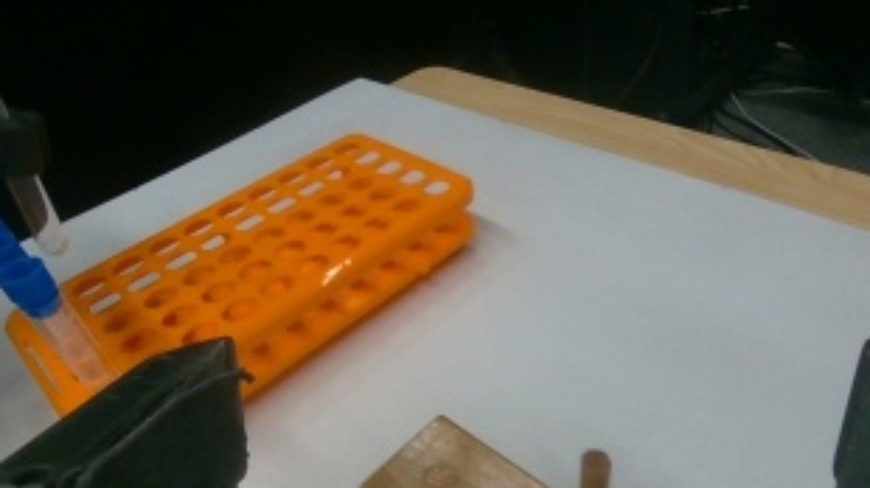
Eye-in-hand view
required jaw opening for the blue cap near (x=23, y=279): 0.6 inches.
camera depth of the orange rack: 12.9 inches.
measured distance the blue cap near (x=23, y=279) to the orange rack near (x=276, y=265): 4.8 inches.
